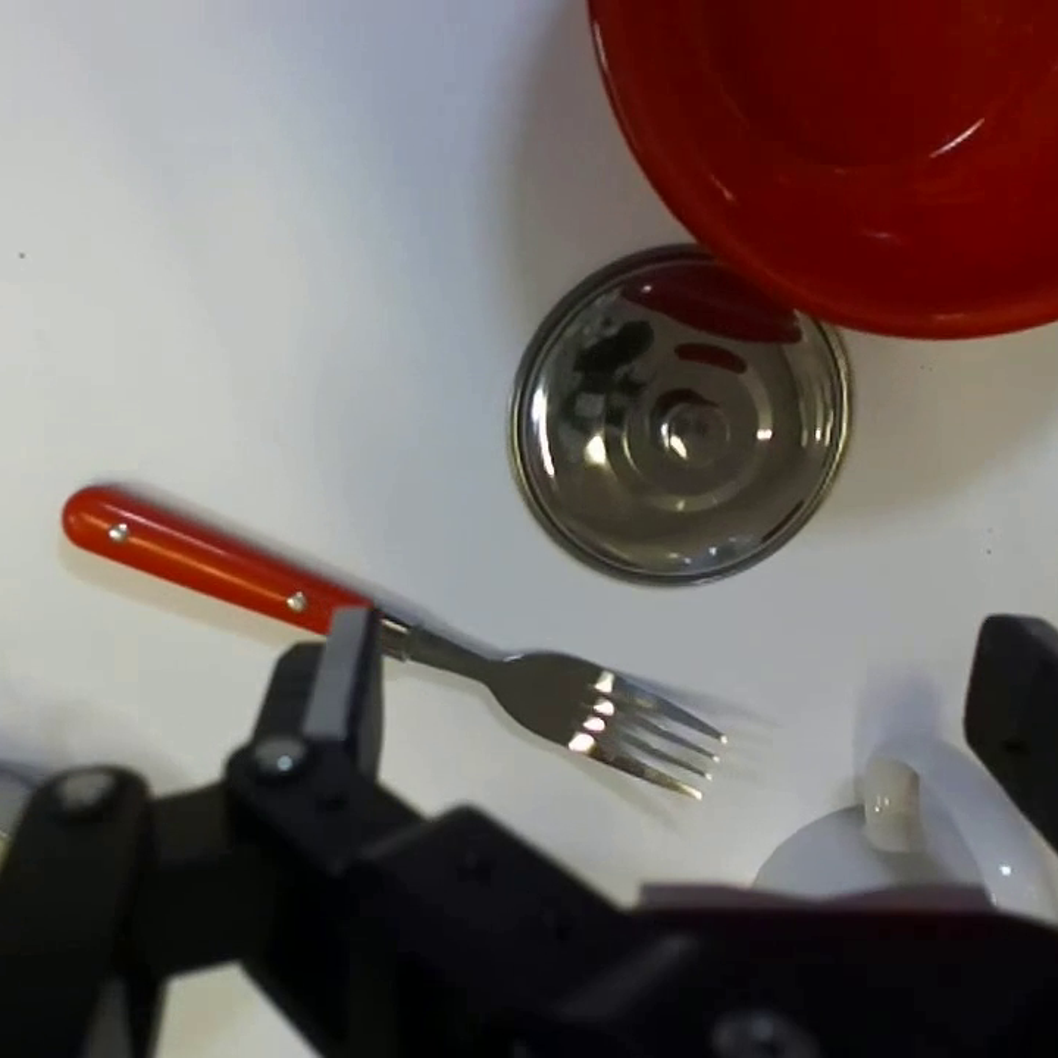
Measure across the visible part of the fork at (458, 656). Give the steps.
Physical size: about 20.3 cm
Edge pixels: (69, 498), (717, 761)
Size in pixels = sqrt((717 - 69)^2 + (761 - 498)^2) = 699 px
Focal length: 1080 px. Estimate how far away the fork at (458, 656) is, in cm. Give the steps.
Depth = focal length * physical size / size in pixels = 1080 * 20.3 / 699 = 31.4 cm
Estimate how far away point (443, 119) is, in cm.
27.8
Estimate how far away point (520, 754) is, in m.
0.33
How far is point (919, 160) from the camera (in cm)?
28.2
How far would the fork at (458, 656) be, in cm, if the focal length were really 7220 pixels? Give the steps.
Depth = focal length * physical size / size in pixels = 7220 * 20.3 / 699 = 209.7 cm
